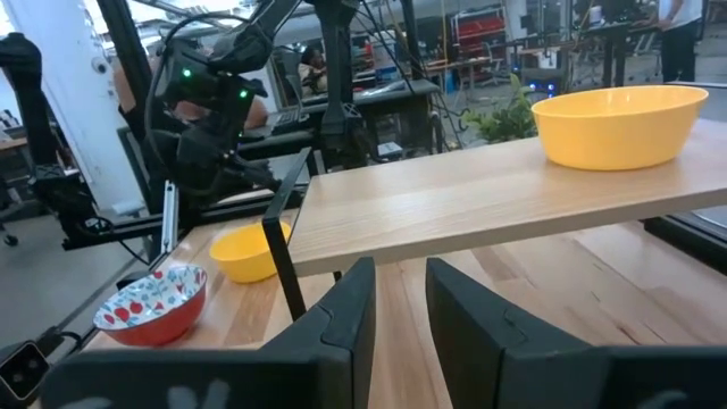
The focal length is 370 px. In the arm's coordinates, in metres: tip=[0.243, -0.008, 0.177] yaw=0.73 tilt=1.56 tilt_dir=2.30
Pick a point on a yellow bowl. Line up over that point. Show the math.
Yellow bowl: pixel (615, 128)
Where the gripper would land: below the picture
Gap right in the picture ≈ 0.169 m
Gap up in the picture ≈ 0.171 m
Picture right, in the arm's axes = (cos(yaw), sin(yaw)) = (cos(0.73), sin(0.73)) = (0.745, 0.667)
Picture up, in the arm's axes = (-sin(yaw), cos(yaw)) = (-0.667, 0.745)
Move = gap right × picture right + gap up × picture up = 0.169 × (0.745, 0.667) + 0.171 × (-0.667, 0.745) = (0.012, 0.240) m
Goal = tip + move = (0.243, -0.008) + (0.012, 0.240) = (0.255, 0.232) m
Length of the move = √(0.012² + 0.240²) = 0.240 m
Lined up already (within 0.02 m)? 0.240 ≥ 0.02, so no
